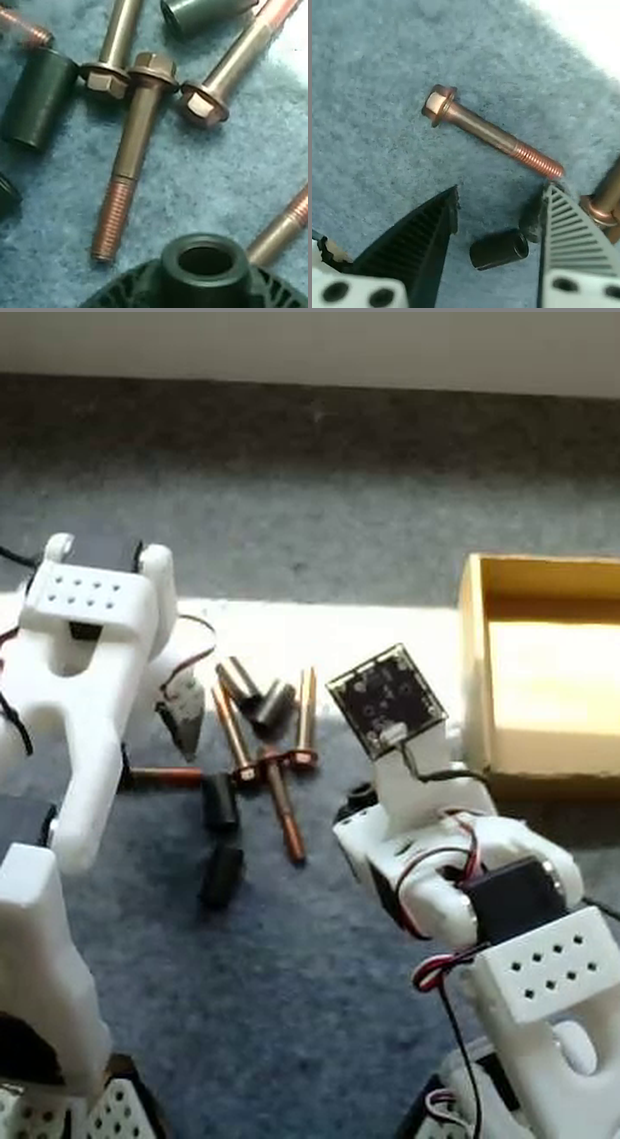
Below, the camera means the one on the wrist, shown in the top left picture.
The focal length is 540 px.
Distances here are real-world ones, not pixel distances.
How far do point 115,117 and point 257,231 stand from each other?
67 mm

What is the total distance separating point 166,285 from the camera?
113 millimetres

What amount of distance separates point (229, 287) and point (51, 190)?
105 millimetres

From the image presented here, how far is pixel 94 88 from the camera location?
0.634ft

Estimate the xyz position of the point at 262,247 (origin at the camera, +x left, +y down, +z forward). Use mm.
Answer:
(-37, 32, 183)

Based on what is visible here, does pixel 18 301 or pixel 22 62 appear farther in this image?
pixel 22 62

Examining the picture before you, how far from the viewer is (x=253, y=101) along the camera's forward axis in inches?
7.99

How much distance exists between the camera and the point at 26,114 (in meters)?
0.192

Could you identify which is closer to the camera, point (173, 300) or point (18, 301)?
point (173, 300)

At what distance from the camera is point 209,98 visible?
0.190 m

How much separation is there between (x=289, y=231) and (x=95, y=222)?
0.223 feet

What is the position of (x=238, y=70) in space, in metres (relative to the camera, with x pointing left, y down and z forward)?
(-0.031, -0.030, 0.198)

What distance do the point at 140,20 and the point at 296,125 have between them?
7.2cm

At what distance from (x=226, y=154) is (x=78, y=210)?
0.185 ft

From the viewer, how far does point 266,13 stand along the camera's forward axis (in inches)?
8.02

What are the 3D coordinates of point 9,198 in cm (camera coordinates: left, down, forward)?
(4.7, 1.5, 18.9)

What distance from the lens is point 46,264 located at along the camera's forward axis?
0.193 m

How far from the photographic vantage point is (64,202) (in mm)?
198

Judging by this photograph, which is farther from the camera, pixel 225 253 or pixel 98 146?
pixel 98 146

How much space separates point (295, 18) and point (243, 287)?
5.20 inches

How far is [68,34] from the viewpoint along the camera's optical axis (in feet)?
0.699

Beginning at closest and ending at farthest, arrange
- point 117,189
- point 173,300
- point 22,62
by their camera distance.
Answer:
point 173,300, point 117,189, point 22,62

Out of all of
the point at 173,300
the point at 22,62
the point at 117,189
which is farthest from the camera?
the point at 22,62
